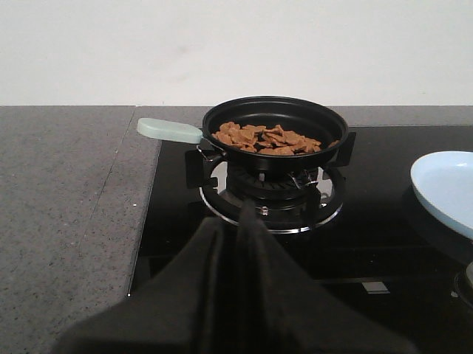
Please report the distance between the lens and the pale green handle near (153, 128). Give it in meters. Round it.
Around 0.33 meters
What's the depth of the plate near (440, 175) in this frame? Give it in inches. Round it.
Around 19 inches
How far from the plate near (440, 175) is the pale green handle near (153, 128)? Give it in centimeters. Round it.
Around 37 centimeters
